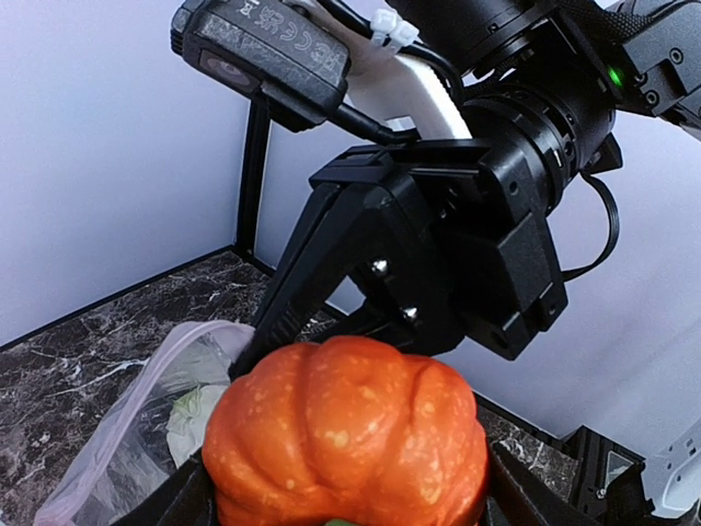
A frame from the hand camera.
1. Judging from the image, how far is the point at <346, 431> from the point at <273, 126> (inches)?
25.7
2. What's the camera depth reading for the point at <553, 203> (inches)?
5.1
3. Compare the depth of the point at <346, 431> and the point at <273, 126>; which is closer to the camera?
point at <346, 431>
